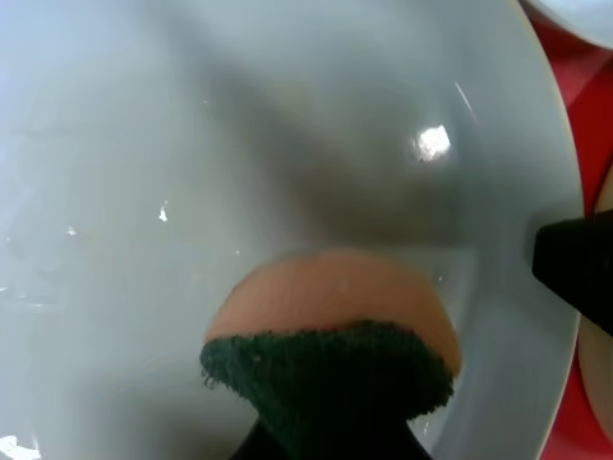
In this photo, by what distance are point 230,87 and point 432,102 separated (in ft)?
0.159

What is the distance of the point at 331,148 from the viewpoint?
95 millimetres

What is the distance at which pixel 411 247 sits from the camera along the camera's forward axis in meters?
0.105

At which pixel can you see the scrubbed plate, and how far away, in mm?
(180, 155), 86 mm

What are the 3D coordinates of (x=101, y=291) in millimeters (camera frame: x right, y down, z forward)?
(-40, 12, 84)

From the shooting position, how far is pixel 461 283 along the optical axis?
111mm

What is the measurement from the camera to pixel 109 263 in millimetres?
85

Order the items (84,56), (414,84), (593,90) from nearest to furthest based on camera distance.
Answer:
(84,56), (414,84), (593,90)

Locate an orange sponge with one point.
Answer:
(326, 325)

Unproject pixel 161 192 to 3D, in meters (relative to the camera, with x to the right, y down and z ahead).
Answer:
(-0.029, -0.008, 0.086)

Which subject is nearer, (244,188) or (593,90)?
(244,188)

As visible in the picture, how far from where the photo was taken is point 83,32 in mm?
77

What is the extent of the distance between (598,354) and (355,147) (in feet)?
0.371

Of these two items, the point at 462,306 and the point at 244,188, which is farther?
the point at 462,306

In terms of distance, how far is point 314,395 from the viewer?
68mm

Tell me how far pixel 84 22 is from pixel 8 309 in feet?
0.177

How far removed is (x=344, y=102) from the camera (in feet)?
0.306

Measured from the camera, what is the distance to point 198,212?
8.9cm

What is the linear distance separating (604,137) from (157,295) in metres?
0.146
